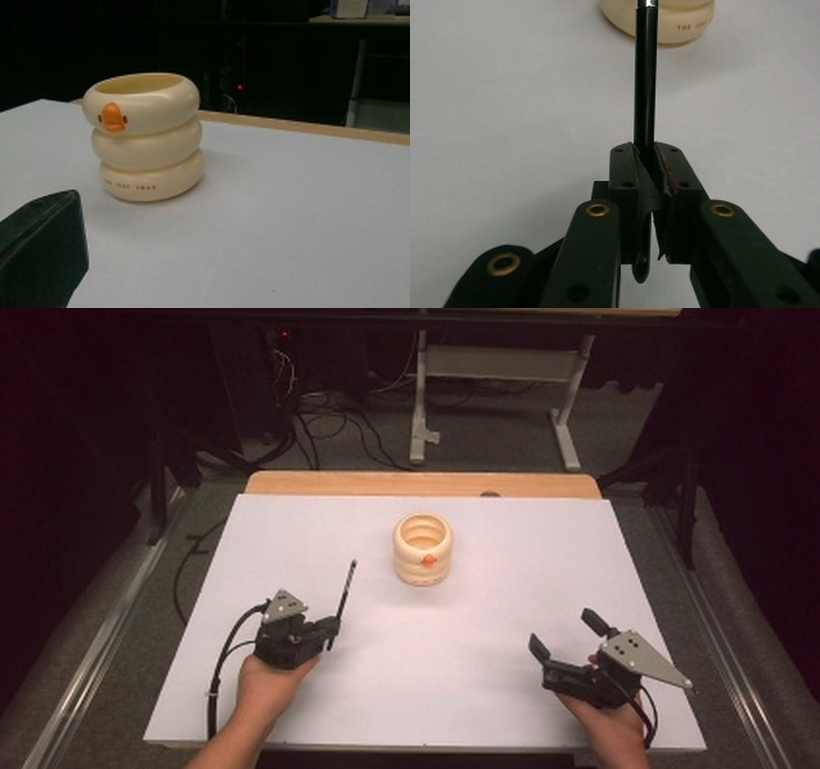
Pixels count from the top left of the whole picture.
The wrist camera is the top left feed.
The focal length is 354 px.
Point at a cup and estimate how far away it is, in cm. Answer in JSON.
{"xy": [145, 137], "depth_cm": 28.9}
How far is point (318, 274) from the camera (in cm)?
23.6
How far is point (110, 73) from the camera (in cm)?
153.4
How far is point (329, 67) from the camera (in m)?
1.578
